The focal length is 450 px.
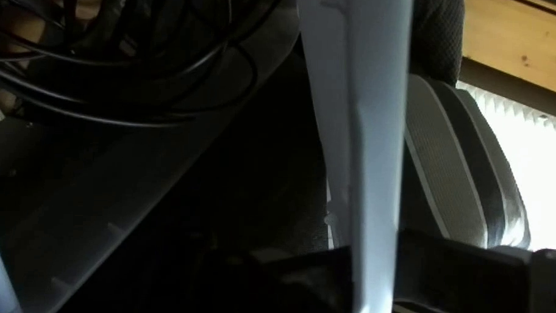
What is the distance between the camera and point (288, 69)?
2.258 ft

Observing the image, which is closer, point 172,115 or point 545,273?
point 545,273

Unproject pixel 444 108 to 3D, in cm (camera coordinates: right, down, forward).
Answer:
(31.0, -9.0, 82.8)

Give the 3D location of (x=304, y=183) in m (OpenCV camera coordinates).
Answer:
(0.032, 0.033, 0.527)

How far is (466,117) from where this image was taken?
0.84 metres

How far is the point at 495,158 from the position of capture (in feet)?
2.69

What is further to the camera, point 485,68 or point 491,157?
point 485,68

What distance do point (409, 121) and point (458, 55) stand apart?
1.354 ft

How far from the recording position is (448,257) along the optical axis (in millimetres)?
138

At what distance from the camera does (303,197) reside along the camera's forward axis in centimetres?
51.3

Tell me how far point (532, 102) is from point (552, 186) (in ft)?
1.82

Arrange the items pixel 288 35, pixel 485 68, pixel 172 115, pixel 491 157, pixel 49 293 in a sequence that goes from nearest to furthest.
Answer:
1. pixel 49 293
2. pixel 172 115
3. pixel 288 35
4. pixel 491 157
5. pixel 485 68

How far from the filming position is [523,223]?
2.563 feet

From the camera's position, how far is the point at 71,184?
39.9cm

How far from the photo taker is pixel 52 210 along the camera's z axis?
0.37 m

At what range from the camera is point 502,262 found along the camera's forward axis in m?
0.12

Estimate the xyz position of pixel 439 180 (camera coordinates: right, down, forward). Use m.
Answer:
(0.278, 0.042, 0.760)

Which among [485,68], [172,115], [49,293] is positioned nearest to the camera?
[49,293]

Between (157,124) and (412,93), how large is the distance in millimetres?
573

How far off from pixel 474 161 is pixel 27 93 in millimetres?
716

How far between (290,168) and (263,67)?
0.553 feet

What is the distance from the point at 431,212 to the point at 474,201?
0.277 feet

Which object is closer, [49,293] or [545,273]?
[545,273]
